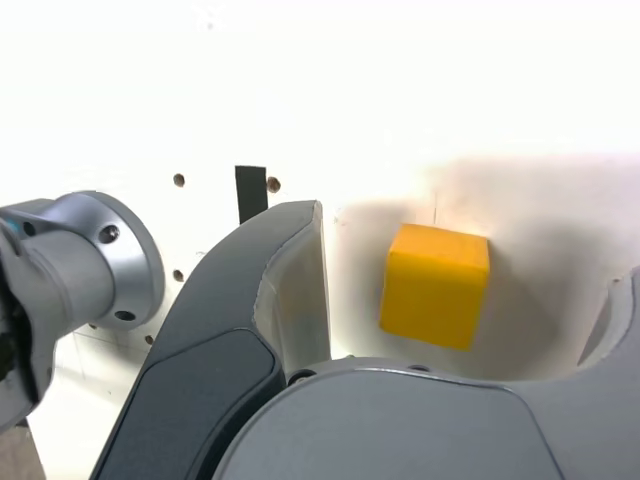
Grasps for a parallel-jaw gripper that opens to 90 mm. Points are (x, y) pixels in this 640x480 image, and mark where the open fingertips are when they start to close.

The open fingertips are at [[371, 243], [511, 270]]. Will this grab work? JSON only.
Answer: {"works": true}

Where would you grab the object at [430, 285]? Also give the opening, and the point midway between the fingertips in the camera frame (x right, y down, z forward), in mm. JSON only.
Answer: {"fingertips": [[372, 262], [503, 286]], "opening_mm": 62, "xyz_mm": [58, 16, 190]}

